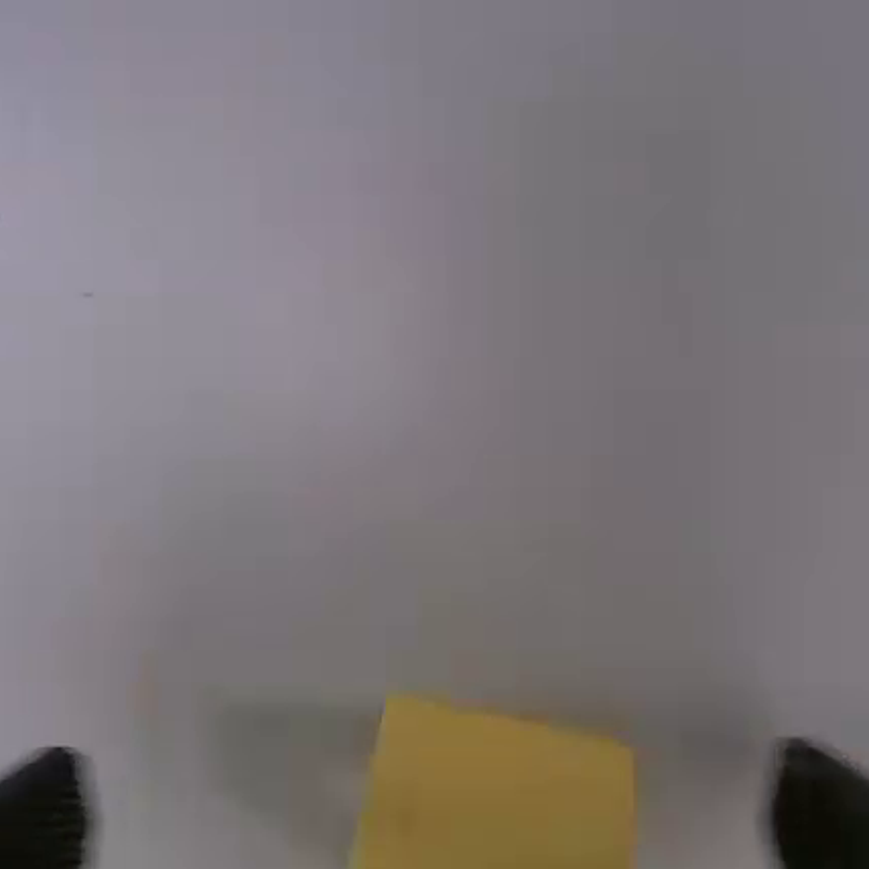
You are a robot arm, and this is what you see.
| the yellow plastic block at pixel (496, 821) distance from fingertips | 11 millimeters |
